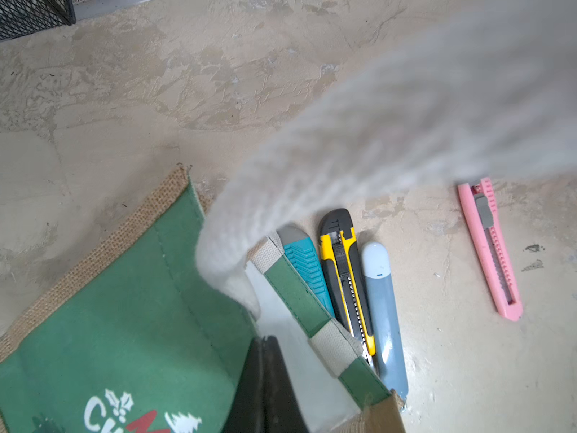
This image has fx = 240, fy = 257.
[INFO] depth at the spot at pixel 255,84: 274 mm
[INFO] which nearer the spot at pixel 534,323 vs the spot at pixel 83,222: the spot at pixel 83,222
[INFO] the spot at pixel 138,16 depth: 269 mm
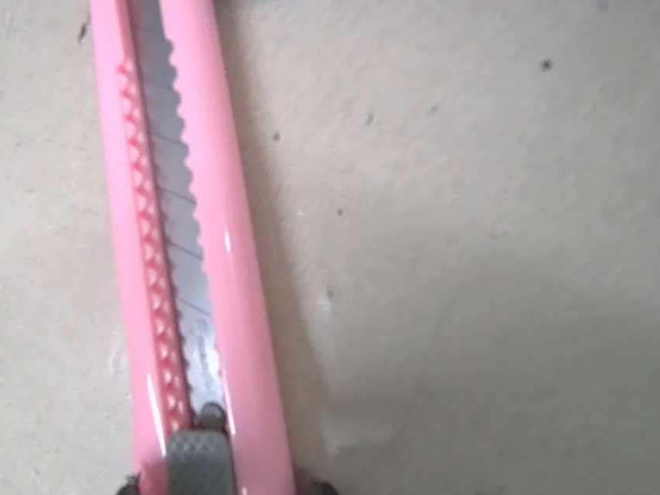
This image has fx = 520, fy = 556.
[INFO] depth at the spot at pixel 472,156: 96 mm
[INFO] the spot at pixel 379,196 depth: 99 mm
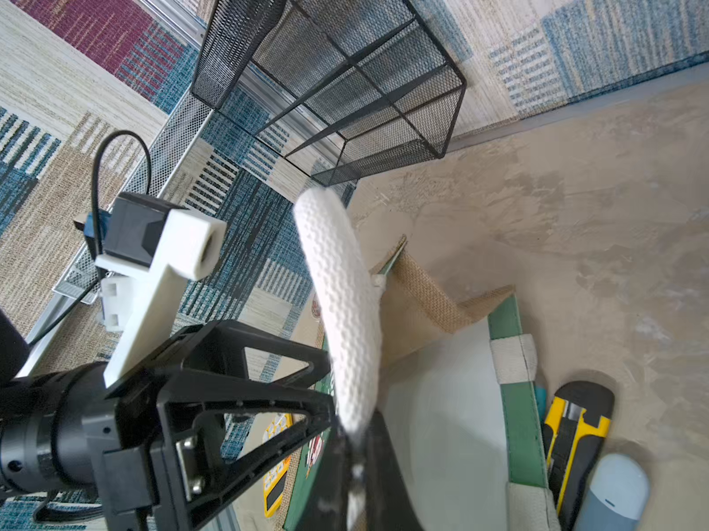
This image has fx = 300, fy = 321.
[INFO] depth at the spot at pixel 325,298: 78 mm
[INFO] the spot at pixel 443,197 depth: 504 mm
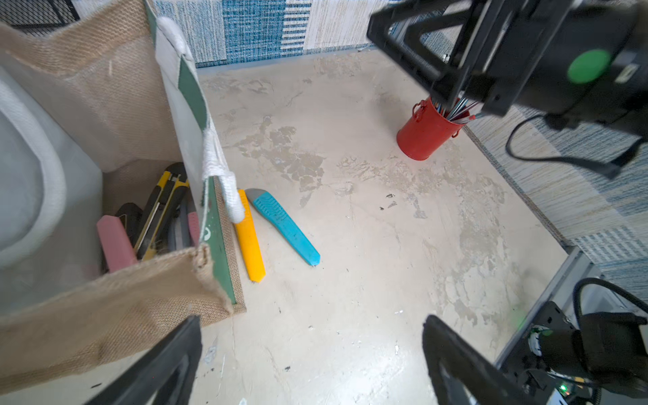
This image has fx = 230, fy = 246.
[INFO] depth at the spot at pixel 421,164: 535 mm
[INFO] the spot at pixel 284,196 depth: 401 mm
